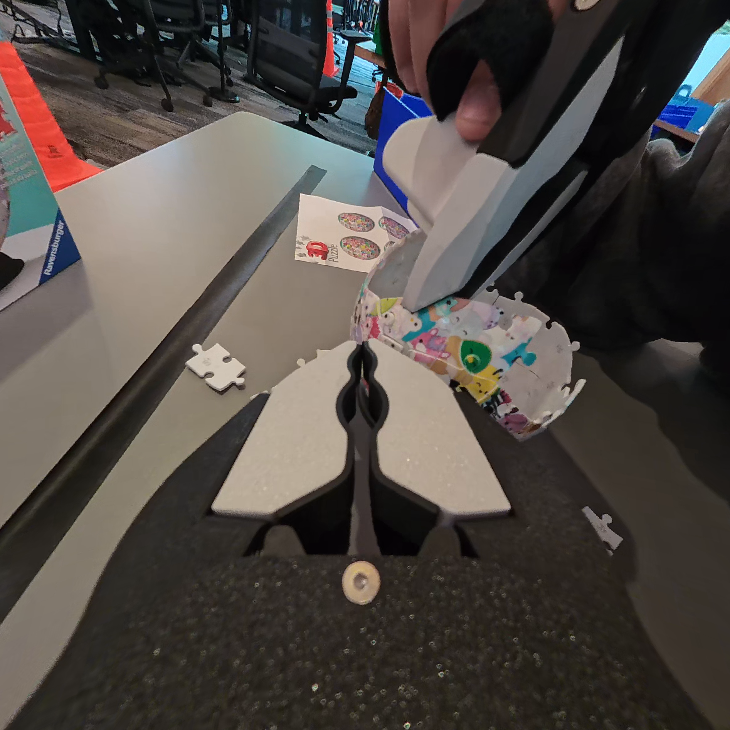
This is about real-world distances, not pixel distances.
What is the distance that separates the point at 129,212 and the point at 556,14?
1.076 ft

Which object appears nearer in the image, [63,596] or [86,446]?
[63,596]

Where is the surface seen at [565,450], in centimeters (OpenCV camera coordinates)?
(15.5, 6.7, 24.0)

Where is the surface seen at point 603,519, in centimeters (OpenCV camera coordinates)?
(15.9, 10.3, 20.7)

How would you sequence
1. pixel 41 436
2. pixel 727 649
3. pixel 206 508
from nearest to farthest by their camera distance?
pixel 206 508 < pixel 41 436 < pixel 727 649

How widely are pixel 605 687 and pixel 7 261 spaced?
297 millimetres

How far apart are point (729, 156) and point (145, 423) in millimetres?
387

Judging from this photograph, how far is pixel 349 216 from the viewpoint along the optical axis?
391mm

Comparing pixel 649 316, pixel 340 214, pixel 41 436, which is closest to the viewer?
pixel 41 436

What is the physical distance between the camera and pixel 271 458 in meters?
0.07

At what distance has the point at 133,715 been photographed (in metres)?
0.04

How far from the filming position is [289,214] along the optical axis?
35.5 centimetres

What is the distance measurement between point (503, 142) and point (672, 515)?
0.29m

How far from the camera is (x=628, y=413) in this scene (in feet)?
0.95

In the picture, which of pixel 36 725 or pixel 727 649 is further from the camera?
pixel 727 649

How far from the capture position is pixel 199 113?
2.18 meters

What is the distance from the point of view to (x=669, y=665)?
0.16 meters

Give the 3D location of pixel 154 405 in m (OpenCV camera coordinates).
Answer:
(-0.120, 0.023, 0.177)

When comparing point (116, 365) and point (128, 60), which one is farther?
point (128, 60)

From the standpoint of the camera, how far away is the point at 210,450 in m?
0.08

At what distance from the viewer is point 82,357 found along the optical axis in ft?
0.60

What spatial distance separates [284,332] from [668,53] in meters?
0.23

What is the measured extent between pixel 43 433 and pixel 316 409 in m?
0.16
